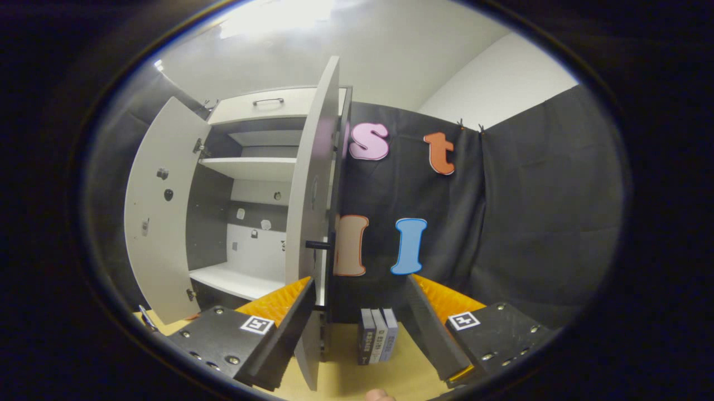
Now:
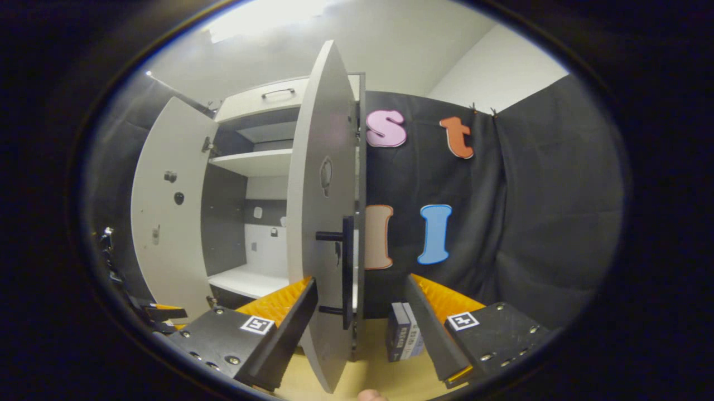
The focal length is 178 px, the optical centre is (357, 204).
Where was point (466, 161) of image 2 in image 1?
[446, 177]
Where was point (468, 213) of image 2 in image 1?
[444, 228]
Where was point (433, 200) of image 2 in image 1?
[409, 214]
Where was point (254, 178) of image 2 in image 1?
[240, 181]
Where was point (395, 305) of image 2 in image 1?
[364, 311]
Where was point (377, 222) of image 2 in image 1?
[352, 232]
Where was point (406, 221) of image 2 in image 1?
[381, 232]
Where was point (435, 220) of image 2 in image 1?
[410, 233]
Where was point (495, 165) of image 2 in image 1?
[475, 182]
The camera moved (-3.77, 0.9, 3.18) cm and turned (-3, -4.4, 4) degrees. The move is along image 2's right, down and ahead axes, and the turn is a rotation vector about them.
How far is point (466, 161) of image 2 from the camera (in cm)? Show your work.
Same point in image 1: (446, 177)
Lens distortion: too large to triangulate
Estimated depth: about 74.0 cm
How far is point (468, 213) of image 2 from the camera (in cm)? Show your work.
Same point in image 1: (444, 228)
Lens distortion: too large to triangulate
Estimated depth: about 72.2 cm
